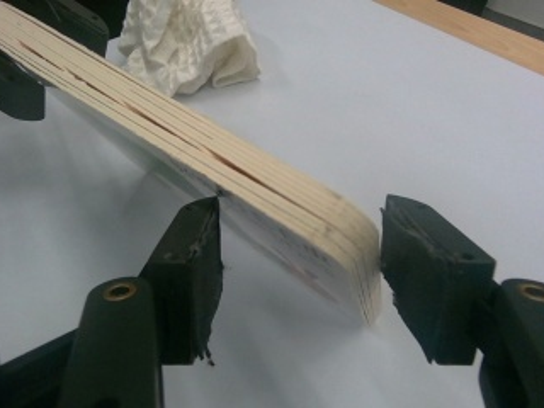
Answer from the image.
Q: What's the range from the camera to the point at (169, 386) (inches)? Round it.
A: 7
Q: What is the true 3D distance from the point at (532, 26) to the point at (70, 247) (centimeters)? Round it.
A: 131
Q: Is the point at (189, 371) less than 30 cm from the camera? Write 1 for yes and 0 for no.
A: 1
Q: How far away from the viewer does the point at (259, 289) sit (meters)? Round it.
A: 0.20
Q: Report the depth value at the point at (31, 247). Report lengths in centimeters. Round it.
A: 22
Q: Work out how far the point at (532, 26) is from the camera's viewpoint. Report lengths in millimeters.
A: 1048
